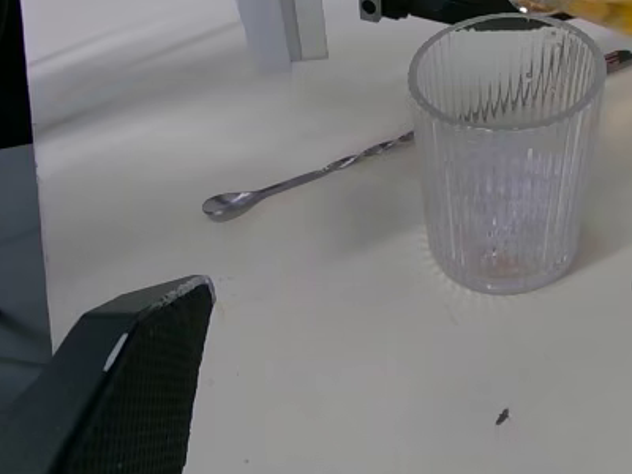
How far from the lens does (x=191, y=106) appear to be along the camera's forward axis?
388 millimetres

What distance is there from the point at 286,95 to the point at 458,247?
171mm

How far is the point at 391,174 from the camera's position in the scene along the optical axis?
0.319 m

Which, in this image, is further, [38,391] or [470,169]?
[470,169]

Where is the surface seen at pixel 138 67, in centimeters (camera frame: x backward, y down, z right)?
(-42.7, -11.4, -11.9)

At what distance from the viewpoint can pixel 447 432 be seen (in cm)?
22.8

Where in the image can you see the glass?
(506, 155)

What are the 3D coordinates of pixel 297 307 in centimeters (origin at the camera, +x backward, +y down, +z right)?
(-27.7, 3.1, -0.8)

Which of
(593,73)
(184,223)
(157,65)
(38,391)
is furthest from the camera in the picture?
(157,65)

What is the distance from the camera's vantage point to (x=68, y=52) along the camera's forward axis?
45.3 centimetres

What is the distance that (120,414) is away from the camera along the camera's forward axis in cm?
6.9

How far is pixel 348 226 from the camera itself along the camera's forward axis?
0.992ft

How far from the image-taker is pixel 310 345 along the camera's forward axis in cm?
26.4

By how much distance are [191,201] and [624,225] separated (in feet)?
0.707

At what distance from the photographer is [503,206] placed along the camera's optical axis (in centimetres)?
22.0

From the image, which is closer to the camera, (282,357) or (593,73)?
(593,73)

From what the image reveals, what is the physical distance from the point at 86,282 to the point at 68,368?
0.843 feet

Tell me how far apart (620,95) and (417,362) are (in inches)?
7.56
